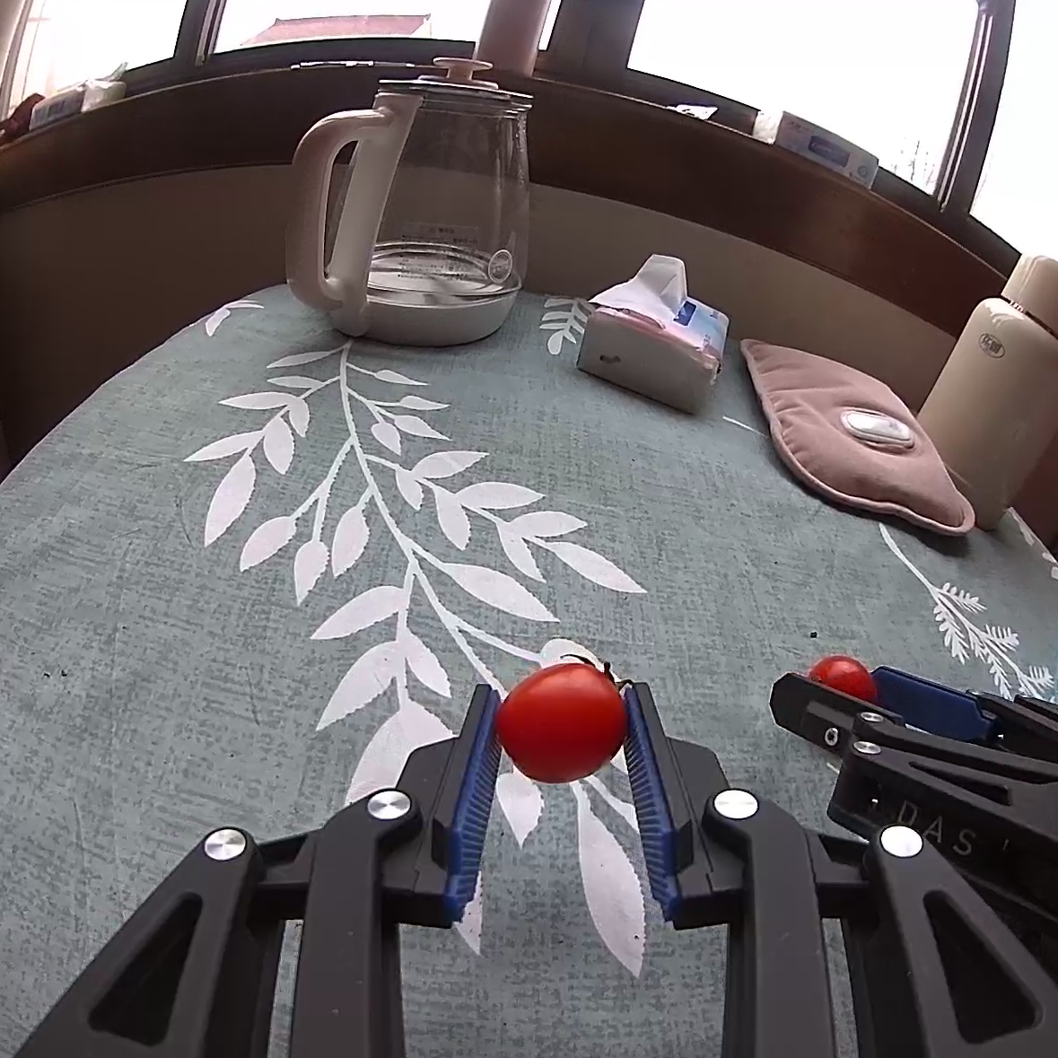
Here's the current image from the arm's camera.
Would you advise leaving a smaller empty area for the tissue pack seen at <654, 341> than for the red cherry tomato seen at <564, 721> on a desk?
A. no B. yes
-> A. no
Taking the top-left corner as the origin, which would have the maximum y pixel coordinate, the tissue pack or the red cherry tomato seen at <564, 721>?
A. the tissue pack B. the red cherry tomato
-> B. the red cherry tomato
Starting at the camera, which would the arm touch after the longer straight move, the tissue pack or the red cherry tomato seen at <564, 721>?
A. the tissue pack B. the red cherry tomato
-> A. the tissue pack
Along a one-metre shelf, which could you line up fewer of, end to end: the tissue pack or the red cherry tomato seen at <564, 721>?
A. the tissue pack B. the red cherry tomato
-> A. the tissue pack
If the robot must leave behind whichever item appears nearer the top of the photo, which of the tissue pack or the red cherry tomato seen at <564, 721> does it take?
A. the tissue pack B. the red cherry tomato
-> B. the red cherry tomato
